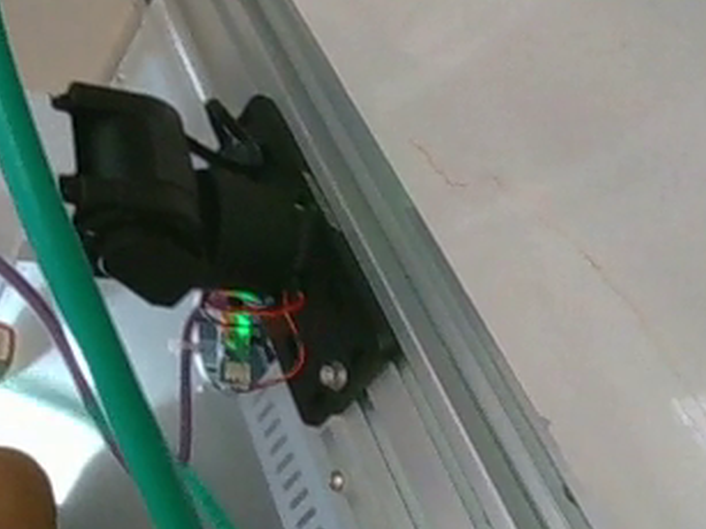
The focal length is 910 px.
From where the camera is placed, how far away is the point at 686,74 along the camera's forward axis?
341mm

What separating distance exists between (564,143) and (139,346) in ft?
1.151

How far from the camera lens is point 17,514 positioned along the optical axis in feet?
2.012

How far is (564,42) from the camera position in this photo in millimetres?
383

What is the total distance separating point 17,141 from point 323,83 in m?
0.449

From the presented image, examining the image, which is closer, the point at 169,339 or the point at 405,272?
the point at 405,272

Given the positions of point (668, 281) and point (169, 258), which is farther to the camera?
point (169, 258)

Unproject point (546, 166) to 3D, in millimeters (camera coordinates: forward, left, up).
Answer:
(381, -76, 39)

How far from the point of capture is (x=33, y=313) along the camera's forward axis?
77.5 centimetres

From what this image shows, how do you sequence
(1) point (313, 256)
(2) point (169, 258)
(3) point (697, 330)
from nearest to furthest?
(3) point (697, 330) < (2) point (169, 258) < (1) point (313, 256)

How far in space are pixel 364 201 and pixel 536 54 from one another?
114 millimetres

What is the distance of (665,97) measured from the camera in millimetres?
345

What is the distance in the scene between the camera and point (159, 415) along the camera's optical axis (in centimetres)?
58.4

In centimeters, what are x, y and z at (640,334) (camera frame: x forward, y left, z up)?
(33.8, -10.0, -2.5)

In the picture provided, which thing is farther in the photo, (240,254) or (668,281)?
(240,254)

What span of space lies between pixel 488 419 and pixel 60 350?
0.451m

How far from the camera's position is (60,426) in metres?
0.703

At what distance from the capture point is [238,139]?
0.532 m

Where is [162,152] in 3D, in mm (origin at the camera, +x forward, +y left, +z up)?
(405, 87, 51)

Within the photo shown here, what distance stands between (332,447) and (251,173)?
16.0cm

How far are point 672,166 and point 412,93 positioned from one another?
14.6 cm

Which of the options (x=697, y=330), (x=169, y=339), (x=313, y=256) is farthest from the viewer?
(x=169, y=339)

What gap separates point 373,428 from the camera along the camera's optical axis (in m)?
0.434
